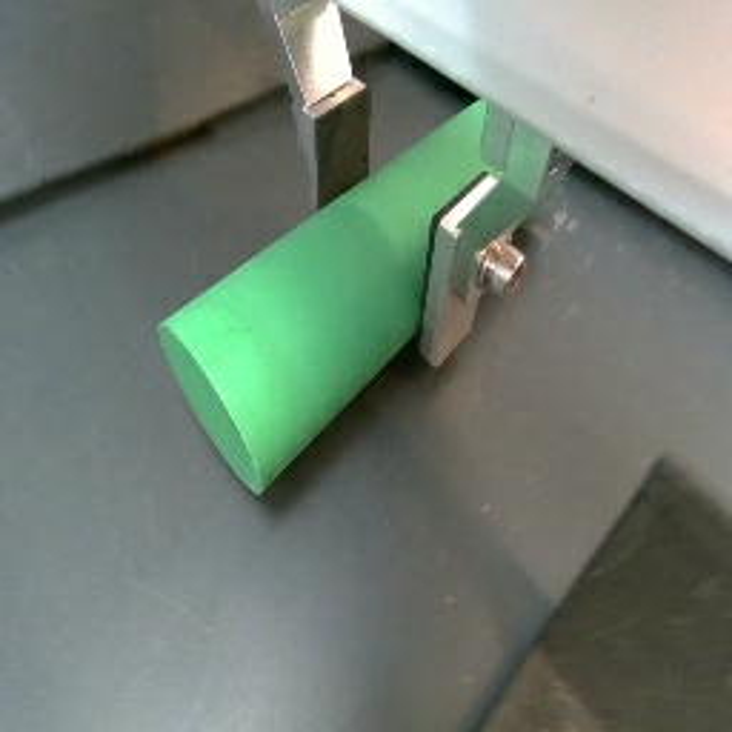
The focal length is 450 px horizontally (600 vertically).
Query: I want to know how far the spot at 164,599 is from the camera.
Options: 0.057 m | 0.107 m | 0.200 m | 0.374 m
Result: 0.107 m
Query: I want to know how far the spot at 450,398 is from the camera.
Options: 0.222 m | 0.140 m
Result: 0.140 m
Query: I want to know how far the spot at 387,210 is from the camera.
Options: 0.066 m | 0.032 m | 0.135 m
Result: 0.135 m
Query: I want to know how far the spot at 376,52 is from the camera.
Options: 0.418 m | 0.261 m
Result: 0.261 m
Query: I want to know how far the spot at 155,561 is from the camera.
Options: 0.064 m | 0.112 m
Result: 0.112 m
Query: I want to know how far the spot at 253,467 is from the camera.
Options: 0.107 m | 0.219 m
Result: 0.107 m
